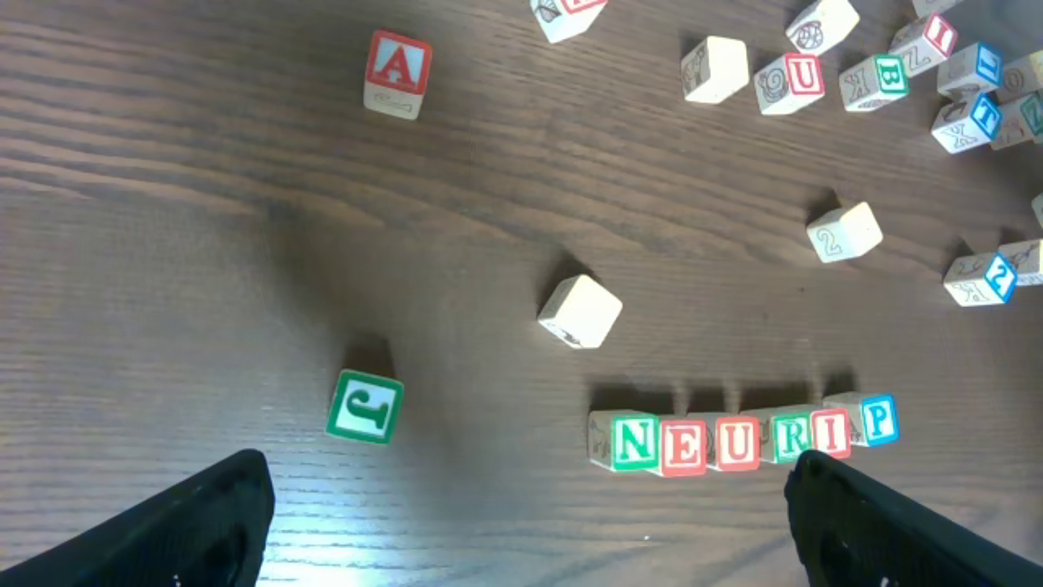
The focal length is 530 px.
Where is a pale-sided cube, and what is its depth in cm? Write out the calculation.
Location: (714, 66)
Edge pixels: (715, 36), (715, 103)
Size in pixels = 103 - 36 = 67 px
True size ≈ 4.1 cm
Depth = focal length * true size / size in pixels = 530 * 4.1 / 67 = 32.4 cm
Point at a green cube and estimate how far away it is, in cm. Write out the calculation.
Location: (367, 398)
Edge pixels: (358, 440), (373, 376)
Size in pixels = sqrt((373 - 358)^2 + (440 - 376)^2) = 66 px
True size ≈ 3.0 cm
Depth = focal length * true size / size in pixels = 530 * 3.0 / 66 = 24.1 cm
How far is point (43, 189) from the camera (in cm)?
24.2
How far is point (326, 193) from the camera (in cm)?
28.2
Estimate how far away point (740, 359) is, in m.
0.352
